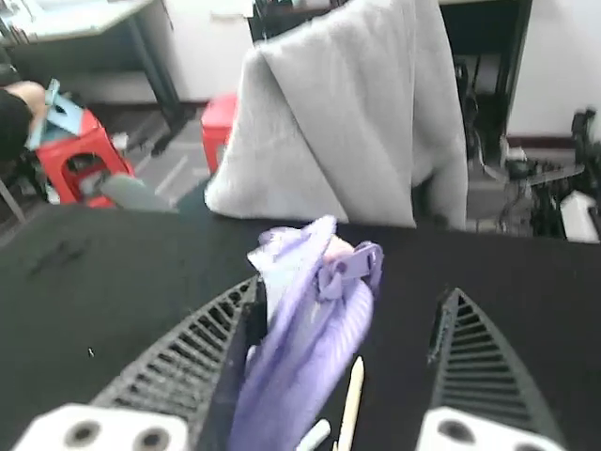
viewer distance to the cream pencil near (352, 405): 15.8 inches
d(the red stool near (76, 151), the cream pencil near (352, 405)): 58.2 inches
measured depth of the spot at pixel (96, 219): 28.0 inches
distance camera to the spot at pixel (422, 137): 30.5 inches
